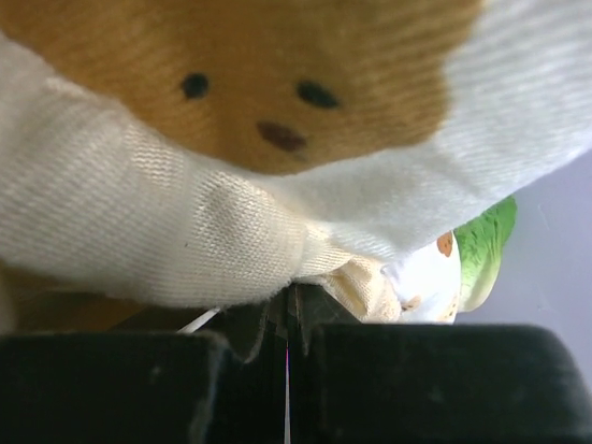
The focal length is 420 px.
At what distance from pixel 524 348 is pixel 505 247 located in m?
0.58

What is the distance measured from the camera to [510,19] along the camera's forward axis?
0.06 meters

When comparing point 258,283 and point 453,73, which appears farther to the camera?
point 258,283

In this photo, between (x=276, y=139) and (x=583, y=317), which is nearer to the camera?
(x=276, y=139)

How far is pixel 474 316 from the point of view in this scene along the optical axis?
59.9 cm

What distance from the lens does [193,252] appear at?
79mm

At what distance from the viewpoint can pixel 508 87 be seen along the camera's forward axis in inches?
2.47

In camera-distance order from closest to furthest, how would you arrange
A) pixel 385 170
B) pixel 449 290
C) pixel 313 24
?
pixel 313 24 < pixel 385 170 < pixel 449 290

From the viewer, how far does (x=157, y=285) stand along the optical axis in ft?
0.26

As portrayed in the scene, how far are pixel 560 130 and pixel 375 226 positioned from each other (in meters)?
0.04

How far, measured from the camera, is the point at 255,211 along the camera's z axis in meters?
0.08

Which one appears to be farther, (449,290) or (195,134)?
(449,290)

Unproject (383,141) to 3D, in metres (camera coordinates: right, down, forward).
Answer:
(0.015, -0.014, 0.073)

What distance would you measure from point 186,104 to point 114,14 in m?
0.02

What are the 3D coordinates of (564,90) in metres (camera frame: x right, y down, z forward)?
(0.041, -0.020, 0.063)

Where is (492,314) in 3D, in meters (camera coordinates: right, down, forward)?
(0.272, 0.128, 0.584)

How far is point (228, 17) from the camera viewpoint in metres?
0.06

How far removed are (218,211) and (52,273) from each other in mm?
29

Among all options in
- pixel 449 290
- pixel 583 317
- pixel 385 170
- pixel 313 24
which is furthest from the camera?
pixel 583 317

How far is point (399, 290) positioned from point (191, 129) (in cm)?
30.7

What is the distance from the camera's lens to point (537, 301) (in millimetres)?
546

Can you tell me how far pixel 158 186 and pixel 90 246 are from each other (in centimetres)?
1.4

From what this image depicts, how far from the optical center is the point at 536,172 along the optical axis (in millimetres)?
80
